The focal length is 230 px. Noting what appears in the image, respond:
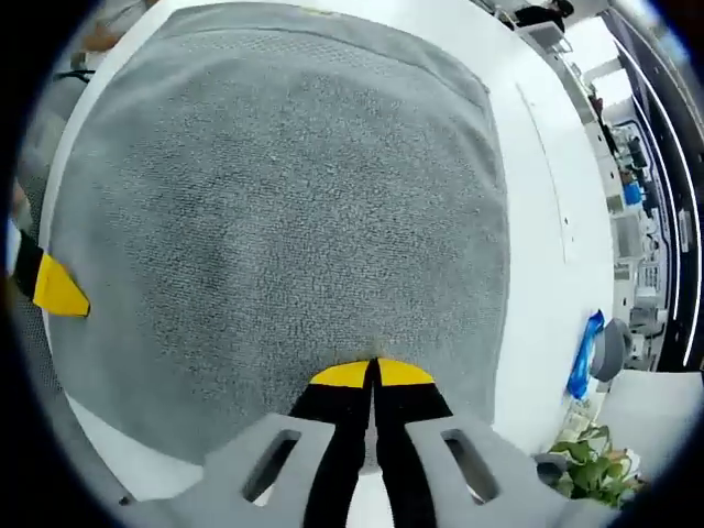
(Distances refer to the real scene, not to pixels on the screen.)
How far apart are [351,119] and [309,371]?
138mm

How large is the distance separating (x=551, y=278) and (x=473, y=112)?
195 mm

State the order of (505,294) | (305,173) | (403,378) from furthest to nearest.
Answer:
(505,294), (305,173), (403,378)

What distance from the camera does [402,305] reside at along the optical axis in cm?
12.3

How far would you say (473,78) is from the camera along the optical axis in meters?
0.179

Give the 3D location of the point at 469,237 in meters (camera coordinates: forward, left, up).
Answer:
(0.146, -0.070, 0.013)

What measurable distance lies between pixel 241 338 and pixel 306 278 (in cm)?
4.3

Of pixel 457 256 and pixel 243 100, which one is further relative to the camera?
pixel 457 256

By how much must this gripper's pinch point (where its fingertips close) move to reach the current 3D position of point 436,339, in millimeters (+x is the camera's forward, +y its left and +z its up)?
(3, -32, 5)

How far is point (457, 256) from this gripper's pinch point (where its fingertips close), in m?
0.073

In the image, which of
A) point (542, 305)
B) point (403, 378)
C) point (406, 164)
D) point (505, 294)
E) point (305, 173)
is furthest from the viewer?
point (542, 305)

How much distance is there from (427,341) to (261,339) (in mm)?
92

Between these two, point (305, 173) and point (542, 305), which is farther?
point (542, 305)

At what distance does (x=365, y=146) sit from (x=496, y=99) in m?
0.206

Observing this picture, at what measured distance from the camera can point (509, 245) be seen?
16.7 cm

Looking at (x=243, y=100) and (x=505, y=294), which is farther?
(x=505, y=294)

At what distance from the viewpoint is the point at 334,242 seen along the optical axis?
11.2cm

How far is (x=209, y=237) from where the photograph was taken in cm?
9.0

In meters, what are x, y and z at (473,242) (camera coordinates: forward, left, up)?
(0.147, -0.074, 0.009)

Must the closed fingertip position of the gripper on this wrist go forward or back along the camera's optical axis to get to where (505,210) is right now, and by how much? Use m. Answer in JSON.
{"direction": "forward", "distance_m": 0.040}

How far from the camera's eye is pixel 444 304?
0.440 ft

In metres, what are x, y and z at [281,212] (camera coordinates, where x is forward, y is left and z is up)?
(0.103, 0.040, 0.020)

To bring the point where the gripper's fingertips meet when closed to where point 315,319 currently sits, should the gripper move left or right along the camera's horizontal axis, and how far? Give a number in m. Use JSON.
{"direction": "left", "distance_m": 0.035}

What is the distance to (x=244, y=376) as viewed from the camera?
87 mm

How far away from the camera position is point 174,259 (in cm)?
8.2

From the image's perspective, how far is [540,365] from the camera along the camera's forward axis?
192 millimetres

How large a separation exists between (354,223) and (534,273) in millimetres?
185
